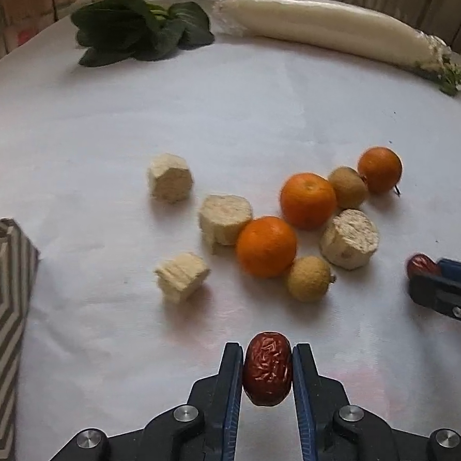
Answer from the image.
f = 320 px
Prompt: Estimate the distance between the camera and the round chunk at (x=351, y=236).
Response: 16.9 cm.

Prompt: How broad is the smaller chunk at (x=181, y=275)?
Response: 2.4 cm.

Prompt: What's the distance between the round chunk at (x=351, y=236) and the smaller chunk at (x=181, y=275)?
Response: 9.2 cm.

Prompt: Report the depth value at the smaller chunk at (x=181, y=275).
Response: 14.2 cm.

